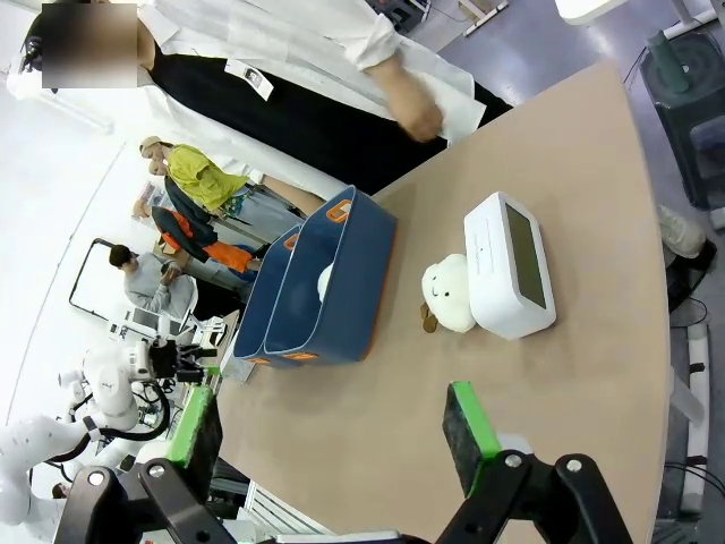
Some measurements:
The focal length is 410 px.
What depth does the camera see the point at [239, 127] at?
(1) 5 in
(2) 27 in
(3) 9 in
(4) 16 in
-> (2)
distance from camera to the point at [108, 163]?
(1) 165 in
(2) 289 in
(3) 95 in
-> (1)
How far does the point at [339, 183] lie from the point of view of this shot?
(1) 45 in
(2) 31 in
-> (2)
